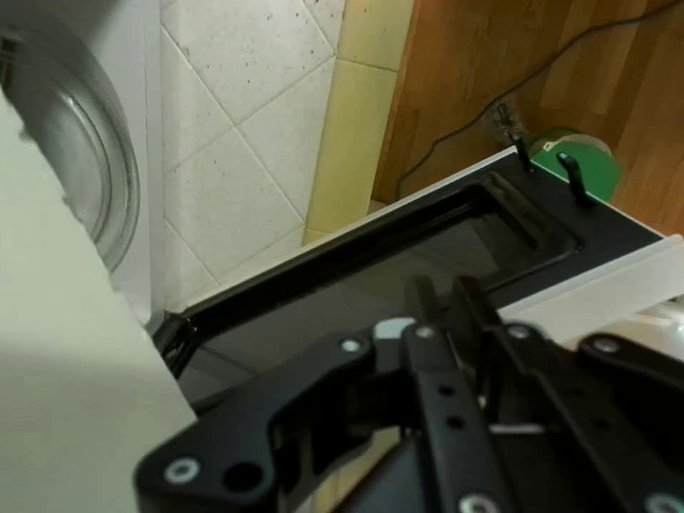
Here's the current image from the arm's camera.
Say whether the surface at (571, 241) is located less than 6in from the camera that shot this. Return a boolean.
false
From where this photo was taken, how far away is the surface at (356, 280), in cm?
around 41.6cm
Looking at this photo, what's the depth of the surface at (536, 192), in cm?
around 34.3cm
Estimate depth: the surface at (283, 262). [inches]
around 19.3in
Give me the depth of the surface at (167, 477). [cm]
around 8.2cm
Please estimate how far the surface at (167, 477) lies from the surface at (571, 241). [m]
around 0.233m
